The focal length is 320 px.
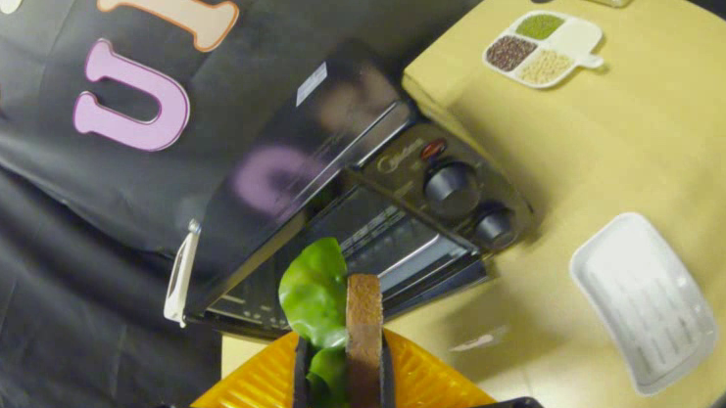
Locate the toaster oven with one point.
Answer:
(386,202)

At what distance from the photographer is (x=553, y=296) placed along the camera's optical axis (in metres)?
0.238

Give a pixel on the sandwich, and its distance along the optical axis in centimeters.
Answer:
(362,348), 11.2 centimeters

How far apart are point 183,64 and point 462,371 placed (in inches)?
28.52

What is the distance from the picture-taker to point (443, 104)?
445mm

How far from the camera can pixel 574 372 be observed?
188 mm

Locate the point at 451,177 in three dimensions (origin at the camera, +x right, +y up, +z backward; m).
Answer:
(0.051, 0.017, -0.181)

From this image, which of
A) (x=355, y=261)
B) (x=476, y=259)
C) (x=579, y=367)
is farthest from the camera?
(x=355, y=261)

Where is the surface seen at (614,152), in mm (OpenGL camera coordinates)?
(245, 57, -237)

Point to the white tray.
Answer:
(643, 301)

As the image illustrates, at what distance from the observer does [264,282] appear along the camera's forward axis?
38.9cm

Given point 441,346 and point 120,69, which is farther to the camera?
point 120,69

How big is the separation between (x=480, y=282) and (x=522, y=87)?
0.898ft

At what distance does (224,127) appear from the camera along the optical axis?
646mm

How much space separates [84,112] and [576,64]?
0.934 m

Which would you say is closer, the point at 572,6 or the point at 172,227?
the point at 572,6

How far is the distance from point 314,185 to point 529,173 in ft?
0.755

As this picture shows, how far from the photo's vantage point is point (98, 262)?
0.681 meters

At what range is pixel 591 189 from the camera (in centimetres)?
24.6

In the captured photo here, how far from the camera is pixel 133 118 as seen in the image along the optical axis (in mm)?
569

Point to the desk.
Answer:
(690, 133)
